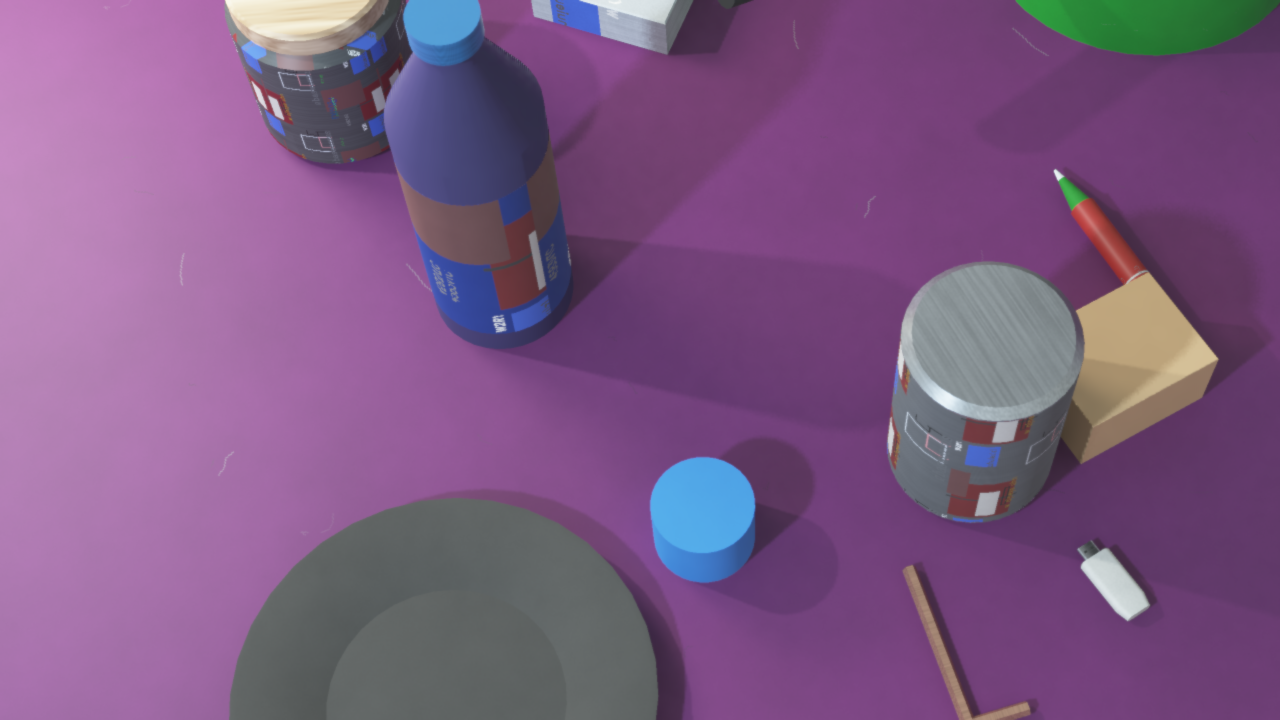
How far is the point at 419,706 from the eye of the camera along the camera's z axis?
0.852 m

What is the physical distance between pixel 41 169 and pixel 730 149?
0.348m

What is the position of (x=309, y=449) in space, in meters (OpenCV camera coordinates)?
(-0.153, 0.041, 0.917)

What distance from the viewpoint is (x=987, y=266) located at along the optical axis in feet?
2.680

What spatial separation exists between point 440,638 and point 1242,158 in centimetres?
45.1

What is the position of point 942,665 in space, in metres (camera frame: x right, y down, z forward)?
(0.129, 0.131, 0.847)

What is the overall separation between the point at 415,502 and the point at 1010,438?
26.6 cm

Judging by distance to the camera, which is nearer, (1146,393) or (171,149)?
(1146,393)

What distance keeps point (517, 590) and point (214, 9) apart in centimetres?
37.4

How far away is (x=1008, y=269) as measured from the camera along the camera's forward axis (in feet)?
2.676

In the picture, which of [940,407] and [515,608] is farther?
[515,608]

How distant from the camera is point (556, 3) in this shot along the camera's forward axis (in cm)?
101.0

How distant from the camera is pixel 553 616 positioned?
2.836 ft

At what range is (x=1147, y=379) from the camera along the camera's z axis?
2.850 feet

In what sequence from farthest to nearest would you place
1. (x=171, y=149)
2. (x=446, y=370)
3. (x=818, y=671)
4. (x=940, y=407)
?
(x=171, y=149) > (x=446, y=370) > (x=818, y=671) > (x=940, y=407)

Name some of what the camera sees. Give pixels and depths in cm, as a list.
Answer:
- plug (1113, 581): 85.8 cm
- can (982, 390): 79.0 cm

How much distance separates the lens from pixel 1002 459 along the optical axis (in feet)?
2.690

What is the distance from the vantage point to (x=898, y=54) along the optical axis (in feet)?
3.296
